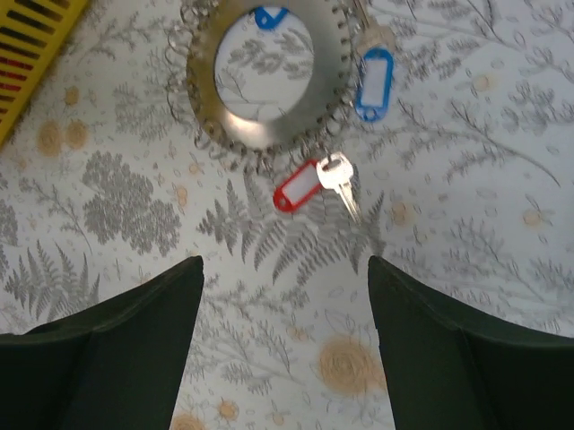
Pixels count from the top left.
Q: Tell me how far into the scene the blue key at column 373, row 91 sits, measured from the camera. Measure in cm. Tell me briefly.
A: 24 cm from the camera.
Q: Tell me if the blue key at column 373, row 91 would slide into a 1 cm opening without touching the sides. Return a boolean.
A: false
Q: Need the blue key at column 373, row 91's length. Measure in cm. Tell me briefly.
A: Around 5 cm, longest side.
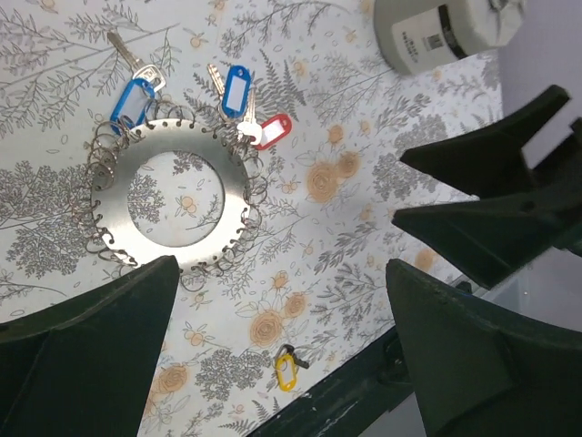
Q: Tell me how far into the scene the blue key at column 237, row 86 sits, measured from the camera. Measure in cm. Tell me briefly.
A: 33 cm from the camera.
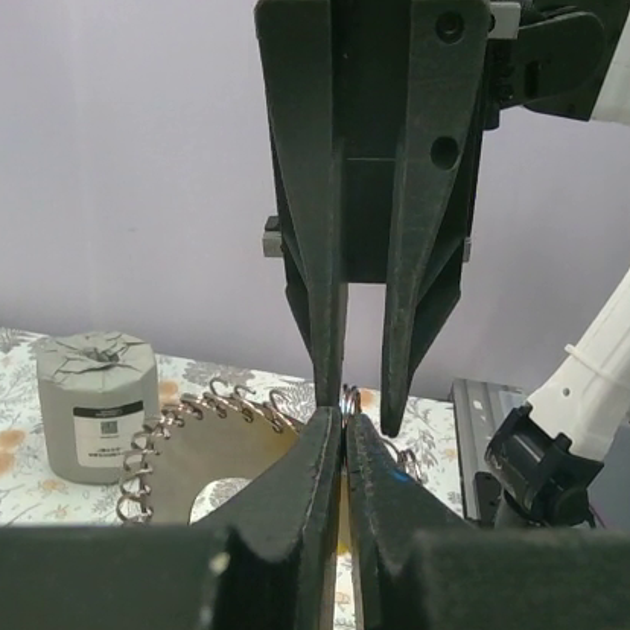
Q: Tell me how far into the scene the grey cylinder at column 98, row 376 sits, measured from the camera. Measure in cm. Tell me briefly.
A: 54 cm from the camera.
